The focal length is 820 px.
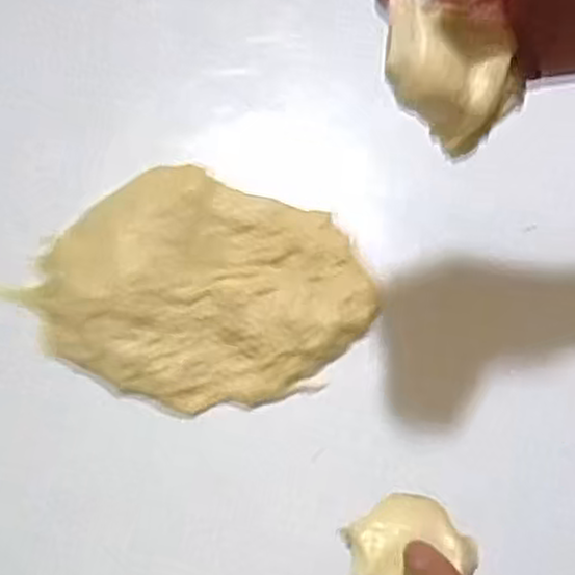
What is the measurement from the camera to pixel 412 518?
0.430m

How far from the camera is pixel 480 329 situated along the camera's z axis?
61.2 centimetres

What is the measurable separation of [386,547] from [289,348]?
7.90 inches

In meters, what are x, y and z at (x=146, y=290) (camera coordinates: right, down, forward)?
(-0.102, 0.002, 0.589)

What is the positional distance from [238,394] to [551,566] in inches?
9.98

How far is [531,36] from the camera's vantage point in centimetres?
40.4

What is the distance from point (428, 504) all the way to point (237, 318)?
0.212m

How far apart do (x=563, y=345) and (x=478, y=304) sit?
6.8 centimetres

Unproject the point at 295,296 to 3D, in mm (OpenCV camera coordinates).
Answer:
(6, 7, 595)

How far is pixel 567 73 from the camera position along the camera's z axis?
41.7cm

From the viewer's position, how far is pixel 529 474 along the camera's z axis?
1.960 ft

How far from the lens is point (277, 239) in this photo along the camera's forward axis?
61.6cm

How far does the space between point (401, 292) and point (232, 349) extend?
0.135 meters

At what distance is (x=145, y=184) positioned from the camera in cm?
60.6

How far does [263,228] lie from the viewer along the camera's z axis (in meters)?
0.618

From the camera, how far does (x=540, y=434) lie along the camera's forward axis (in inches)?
23.59

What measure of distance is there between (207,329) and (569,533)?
11.69 inches

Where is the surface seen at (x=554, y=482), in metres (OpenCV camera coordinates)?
(0.193, 0.141, 0.592)
